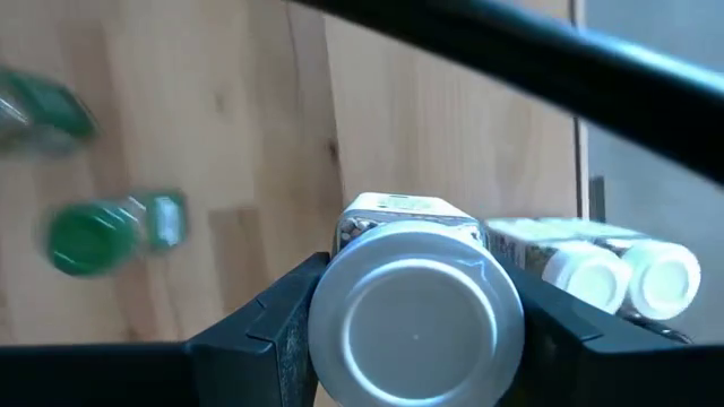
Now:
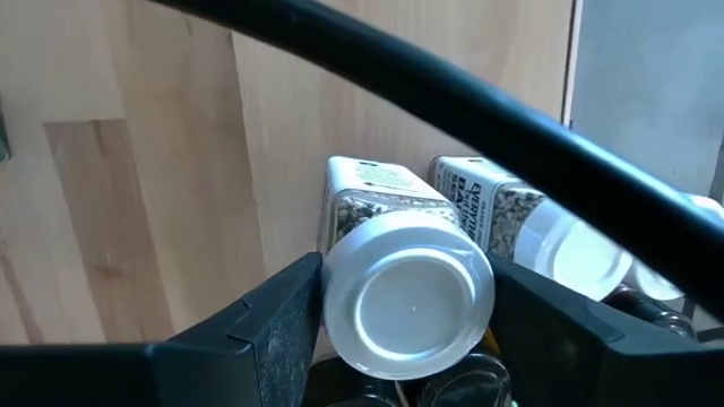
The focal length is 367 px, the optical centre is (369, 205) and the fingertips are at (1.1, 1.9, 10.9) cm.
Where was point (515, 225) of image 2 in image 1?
[540, 268]
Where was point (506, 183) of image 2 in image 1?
[532, 241]
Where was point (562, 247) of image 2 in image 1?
[573, 279]
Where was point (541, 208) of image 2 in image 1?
[556, 255]
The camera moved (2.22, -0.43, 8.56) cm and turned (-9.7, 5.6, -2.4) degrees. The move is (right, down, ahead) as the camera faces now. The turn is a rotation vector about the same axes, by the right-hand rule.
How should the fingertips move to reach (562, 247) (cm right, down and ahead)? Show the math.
In image 1: (573, 279)
Lens distortion: small
Corrected for the turn = (573, 279) rotated by (9.7, -5.6, 2.4) degrees = (523, 221)
Shift in x = 523 − 562 = -39 px
Pixels from centre = 523 − 369 = 154 px
Depth = (focal length × move right − pixels from centre × move ahead) ÷ shift = (367 × 2.22 − 154 × 8.56) ÷ (-39) = (814.74 − 1318.24) ÷ (-39) = -503.5 ÷ (-39) = 12.9 cm
Right of the camera = (x − centre x) × depth ÷ focal length = (562 − 369) × 12.9 ÷ 367 = 6.8 cm
Down from the camera = (y − centre y) × depth ÷ focal length = (247 − 205) × 12.9 ÷ 367 = 1.5 cm
From the fingertips = (right, down, depth) − fingertips = (6.8, 1.5, 12.9) − (1.1, 1.9, 10.9) = (5.7, -0.4, 2.0) cm
Between the fingers? no
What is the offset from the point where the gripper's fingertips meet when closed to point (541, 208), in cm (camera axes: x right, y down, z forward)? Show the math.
In image 1: (556, 255)
Lens distortion: small
Corrected for the turn = (556, 255) rotated by (9.7, -5.6, 2.4) degrees = (510, 198)
Shift in x = 510 − 541 = -31 px
Pixels from centre = 510 − 369 = 141 px
Depth = (focal length × move right − pixels from centre × move ahead) ÷ shift = (367 × 2.22 − 141 × 8.56) ÷ (-31) = (814.74 − 1206.96) ÷ (-31) = -392.22 ÷ (-31) = 12.7 cm
Right of the camera = (x − centre x) × depth ÷ focal length = (541 − 369) × 12.7 ÷ 367 = 6.0 cm
Down from the camera = (y − centre y) × depth ÷ focal length = (208 − 205) × 12.7 ÷ 367 = 0.1 cm
From the fingertips = (right, down, depth) − fingertips = (6.0, 0.1, 12.7) − (1.1, 1.9, 10.9) = (4.9, -1.8, 1.8) cm
Between the fingers? no
